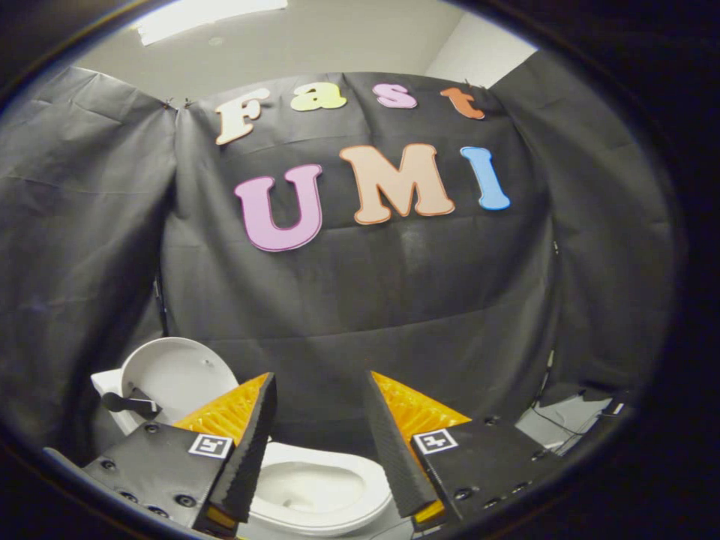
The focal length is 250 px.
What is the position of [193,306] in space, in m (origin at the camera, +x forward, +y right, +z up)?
(0.681, -0.553, -0.138)

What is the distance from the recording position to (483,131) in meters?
0.771

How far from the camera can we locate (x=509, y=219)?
75.7 cm

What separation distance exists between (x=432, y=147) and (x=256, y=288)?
80.7 cm

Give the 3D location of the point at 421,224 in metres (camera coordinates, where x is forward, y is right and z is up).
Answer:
(0.730, 0.190, 0.159)

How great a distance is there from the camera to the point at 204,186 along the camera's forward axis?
0.718 m

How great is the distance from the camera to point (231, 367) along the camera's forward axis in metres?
0.668

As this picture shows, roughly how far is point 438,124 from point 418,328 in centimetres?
84.9

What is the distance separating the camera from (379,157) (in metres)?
0.710

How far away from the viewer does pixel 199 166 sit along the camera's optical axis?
2.345 feet

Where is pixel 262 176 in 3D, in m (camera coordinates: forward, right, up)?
(0.712, -0.308, 0.360)

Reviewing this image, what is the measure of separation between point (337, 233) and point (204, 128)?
0.792 metres

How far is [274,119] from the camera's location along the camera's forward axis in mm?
700

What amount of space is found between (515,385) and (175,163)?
1.697 m

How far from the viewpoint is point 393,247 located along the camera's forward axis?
72.3cm

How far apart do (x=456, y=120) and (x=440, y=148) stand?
0.233 metres

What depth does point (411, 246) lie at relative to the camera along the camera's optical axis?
727mm

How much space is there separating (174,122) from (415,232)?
46.48 inches
